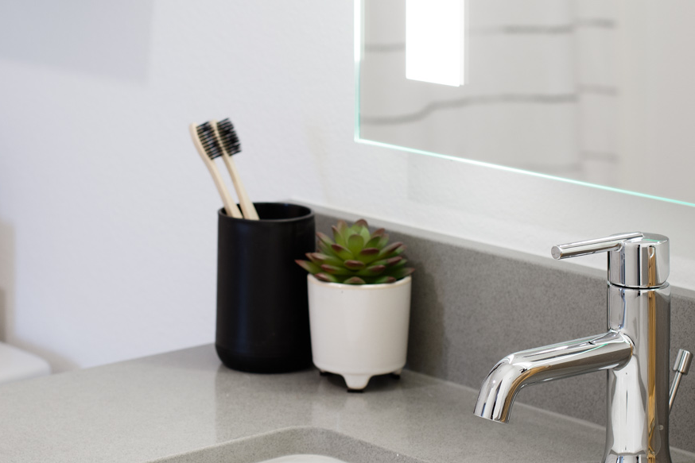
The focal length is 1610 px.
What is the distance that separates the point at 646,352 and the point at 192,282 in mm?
533

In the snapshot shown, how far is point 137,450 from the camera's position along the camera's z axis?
3.65ft

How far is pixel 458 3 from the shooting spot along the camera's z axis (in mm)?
1221

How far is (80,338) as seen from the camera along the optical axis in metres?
1.60

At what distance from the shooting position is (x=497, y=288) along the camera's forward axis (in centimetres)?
123

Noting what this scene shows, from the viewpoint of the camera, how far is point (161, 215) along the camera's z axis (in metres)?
1.49

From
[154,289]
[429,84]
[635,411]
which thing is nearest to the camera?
[635,411]

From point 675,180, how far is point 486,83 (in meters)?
0.18

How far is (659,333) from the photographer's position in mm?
1056

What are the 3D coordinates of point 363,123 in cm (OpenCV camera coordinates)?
(1, -9, 129)

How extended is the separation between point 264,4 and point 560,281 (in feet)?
1.22

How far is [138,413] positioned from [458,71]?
13.8 inches

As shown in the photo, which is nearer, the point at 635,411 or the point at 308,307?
the point at 635,411

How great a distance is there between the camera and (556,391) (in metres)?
1.21

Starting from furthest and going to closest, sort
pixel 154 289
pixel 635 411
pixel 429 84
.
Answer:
pixel 154 289
pixel 429 84
pixel 635 411

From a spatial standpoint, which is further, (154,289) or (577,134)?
(154,289)

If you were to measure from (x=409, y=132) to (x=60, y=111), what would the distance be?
462 mm

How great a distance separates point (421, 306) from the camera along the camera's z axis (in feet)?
4.22

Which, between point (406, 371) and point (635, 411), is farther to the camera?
point (406, 371)

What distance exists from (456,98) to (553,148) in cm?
10

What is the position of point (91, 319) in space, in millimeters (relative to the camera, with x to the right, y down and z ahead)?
(-253, 87, 1581)

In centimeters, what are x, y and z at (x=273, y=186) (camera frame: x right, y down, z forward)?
(-6, -4, 139)

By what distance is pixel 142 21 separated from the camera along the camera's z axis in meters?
1.48
